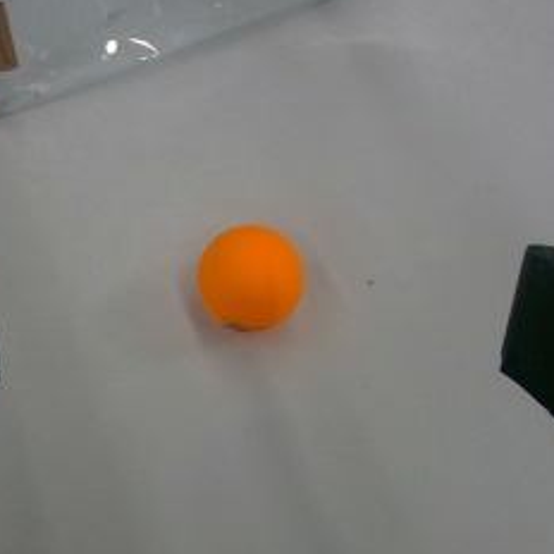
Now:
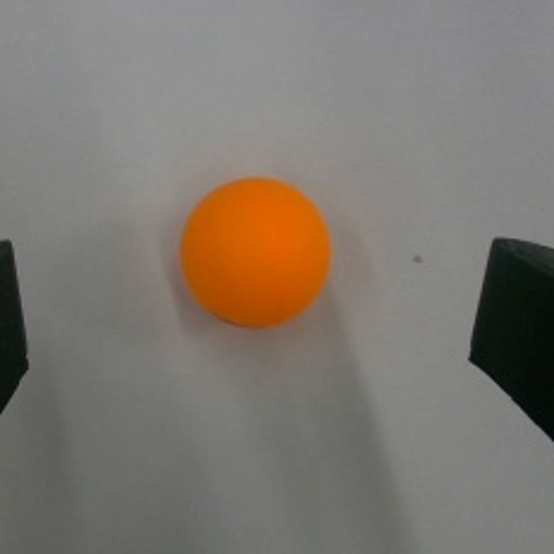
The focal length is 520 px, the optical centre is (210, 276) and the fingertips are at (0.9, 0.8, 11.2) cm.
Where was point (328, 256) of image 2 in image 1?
[302, 281]
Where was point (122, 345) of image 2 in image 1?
[154, 363]
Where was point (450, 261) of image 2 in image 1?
[395, 283]
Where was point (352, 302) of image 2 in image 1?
[325, 317]
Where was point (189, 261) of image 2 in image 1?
[204, 284]
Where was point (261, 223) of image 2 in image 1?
[254, 249]
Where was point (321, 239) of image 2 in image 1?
[297, 267]
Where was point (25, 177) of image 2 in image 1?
[72, 248]
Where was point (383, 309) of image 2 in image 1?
[349, 321]
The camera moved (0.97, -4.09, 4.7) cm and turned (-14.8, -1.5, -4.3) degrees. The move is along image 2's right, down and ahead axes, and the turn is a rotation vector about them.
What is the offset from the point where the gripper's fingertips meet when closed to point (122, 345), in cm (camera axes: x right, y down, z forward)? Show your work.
In image 1: (154, 363)
Lens distortion: small
Without the rotation = (154, 363) rotated by (14.8, 1.5, 4.3) degrees = (167, 224)
Disparity in y = 224 - 345 = -121 px
Pixels from centre = 224 - 276 = -52 px
Depth = (focal length · move down - pixels from centre · move ahead) / disparity = (520 · (-4.09) - (-52) · 4.7) / (-121) = (-2126.8 - (-244.4)) / (-121) = -1882.4 / (-121) = 15.6 cm
Right of the camera = (x - centre x) · depth / focal length = (122 - 210) · 15.6 / 520 = -2.6 cm
Down from the camera = (y - centre y) · depth / focal length = (345 - 276) · 15.6 / 520 = 2.1 cm
Offset = (right, down, depth) - fingertips = (-2.6, 2.1, 15.6) - (0.9, 0.8, 11.2) = (-3.5, 1.3, 4.4) cm
Between the fingers? no
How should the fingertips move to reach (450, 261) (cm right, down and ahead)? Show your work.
In image 1: (395, 283)
Lens distortion: small
Without the rotation = (395, 283) rotated by (14.8, 1.5, 4.3) degrees = (420, 161)
Disparity in y = 161 - 261 = -100 px
Pixels from centre = 161 - 276 = -115 px
Depth = (focal length · move down - pixels from centre · move ahead) / disparity = (520 · (-4.09) - (-115) · 4.7) / (-100) = (-2126.8 - (-540.5)) / (-100) = -1586.3 / (-100) = 15.9 cm
Right of the camera = (x - centre x) · depth / focal length = (450 - 210) · 15.9 / 520 = 7.3 cm
Down from the camera = (y - centre y) · depth / focal length = (261 - 276) · 15.9 / 520 = -0.5 cm
Offset = (right, down, depth) - fingertips = (7.3, -0.5, 15.9) - (0.9, 0.8, 11.2) = (6.4, -1.3, 4.7) cm
Between the fingers? no
